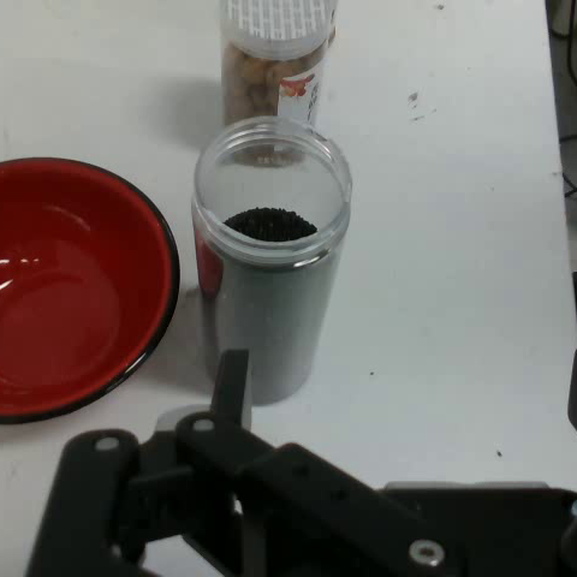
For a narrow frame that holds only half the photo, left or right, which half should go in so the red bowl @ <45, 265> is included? Left.
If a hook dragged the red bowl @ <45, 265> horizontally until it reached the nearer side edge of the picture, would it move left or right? Left.
